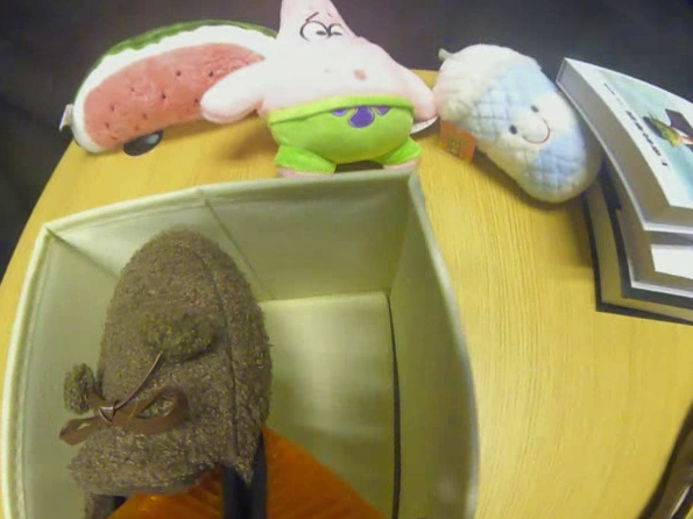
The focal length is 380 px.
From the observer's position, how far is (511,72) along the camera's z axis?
29.1cm

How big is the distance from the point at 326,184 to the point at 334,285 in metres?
0.124

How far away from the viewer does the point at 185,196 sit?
0.514ft

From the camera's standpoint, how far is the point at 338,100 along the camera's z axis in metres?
0.285

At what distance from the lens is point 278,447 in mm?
115

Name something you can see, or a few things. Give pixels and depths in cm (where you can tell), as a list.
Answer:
- fuzzy brown shoe (179,361): 11.1 cm
- open storage box (426,315)

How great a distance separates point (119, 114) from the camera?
1.145 ft

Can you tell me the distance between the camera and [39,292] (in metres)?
0.142

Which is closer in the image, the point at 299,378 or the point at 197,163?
the point at 299,378

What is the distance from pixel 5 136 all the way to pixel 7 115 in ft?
0.265

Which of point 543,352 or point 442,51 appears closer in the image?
point 543,352

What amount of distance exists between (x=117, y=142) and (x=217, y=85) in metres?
0.201

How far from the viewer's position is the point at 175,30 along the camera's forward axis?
326 millimetres

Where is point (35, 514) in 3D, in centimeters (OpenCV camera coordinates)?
(-13.0, 13.5, 9.0)

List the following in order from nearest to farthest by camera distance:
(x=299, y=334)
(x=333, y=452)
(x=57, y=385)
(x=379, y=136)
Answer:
(x=57, y=385) < (x=333, y=452) < (x=299, y=334) < (x=379, y=136)

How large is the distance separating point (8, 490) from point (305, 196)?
8.24 inches

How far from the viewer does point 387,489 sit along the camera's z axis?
0.222m

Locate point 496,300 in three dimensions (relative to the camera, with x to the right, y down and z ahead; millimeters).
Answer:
(132, 38, 312)
